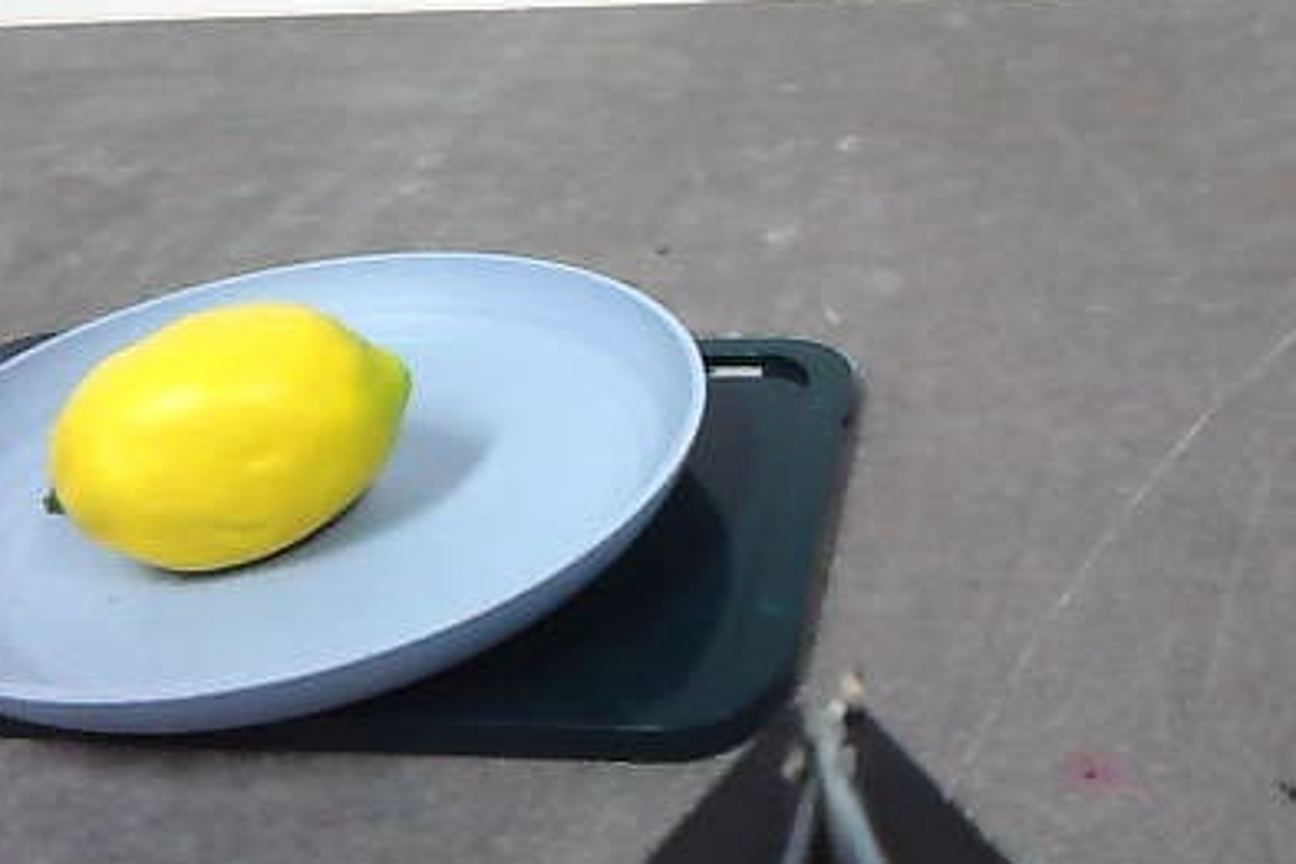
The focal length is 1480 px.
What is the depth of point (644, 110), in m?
0.62
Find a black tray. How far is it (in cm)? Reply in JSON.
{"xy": [674, 657], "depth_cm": 31.9}
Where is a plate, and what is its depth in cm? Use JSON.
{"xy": [555, 403], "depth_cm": 39.9}
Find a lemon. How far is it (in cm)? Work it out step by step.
Location: (242, 427)
Endpoints: (175, 322), (287, 546)
Apparent size = sqrt((287 - 175)**2 + (546 - 322)**2) = 250 px
Actual size ~ 5.7 cm
Depth = focal length * actual size / apparent size = 1480 * 5.7 / 250 = 33.7 cm
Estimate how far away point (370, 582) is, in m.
0.35
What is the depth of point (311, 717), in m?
0.31
